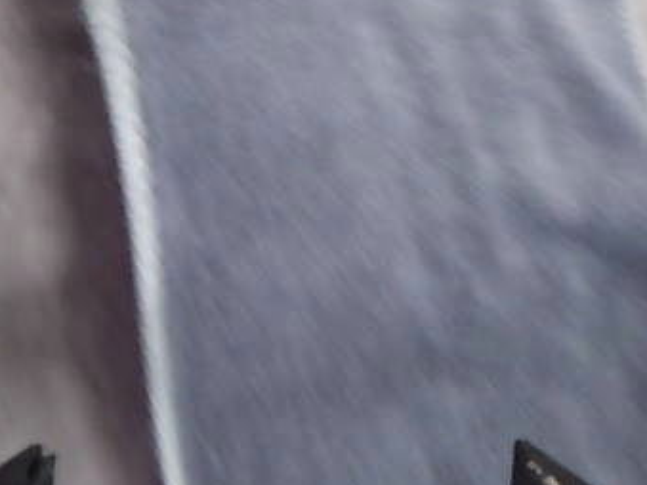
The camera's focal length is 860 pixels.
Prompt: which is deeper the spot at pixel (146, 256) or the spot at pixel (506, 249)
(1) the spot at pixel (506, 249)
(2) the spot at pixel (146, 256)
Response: 1

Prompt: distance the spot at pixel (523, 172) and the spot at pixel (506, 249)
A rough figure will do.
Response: 3cm.

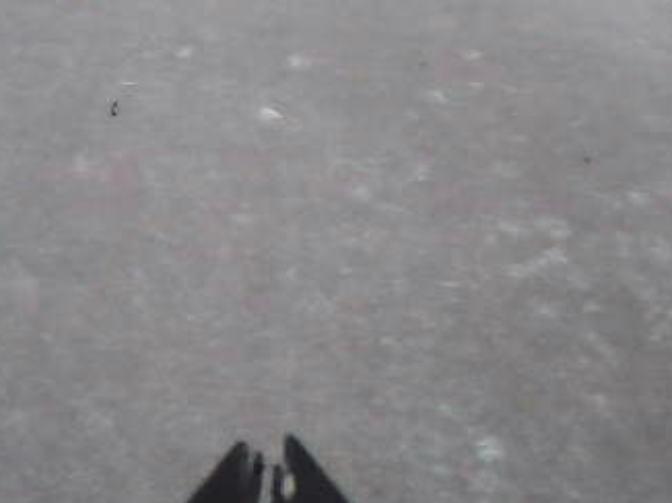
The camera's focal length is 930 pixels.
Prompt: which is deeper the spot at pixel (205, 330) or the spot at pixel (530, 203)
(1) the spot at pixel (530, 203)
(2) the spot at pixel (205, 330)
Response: 1

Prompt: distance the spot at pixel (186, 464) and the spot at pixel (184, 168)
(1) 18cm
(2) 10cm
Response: 1

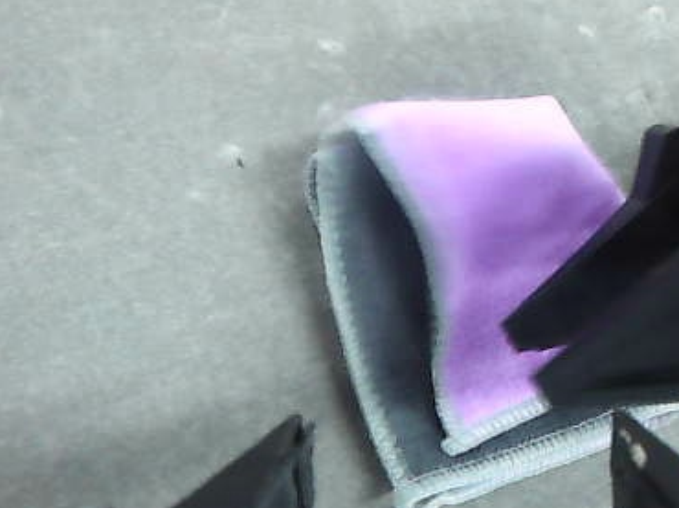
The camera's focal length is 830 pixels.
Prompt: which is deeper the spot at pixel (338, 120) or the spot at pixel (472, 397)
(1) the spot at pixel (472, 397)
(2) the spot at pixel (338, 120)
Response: 2

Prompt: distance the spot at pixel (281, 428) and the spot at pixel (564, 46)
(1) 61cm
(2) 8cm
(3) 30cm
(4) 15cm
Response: 3

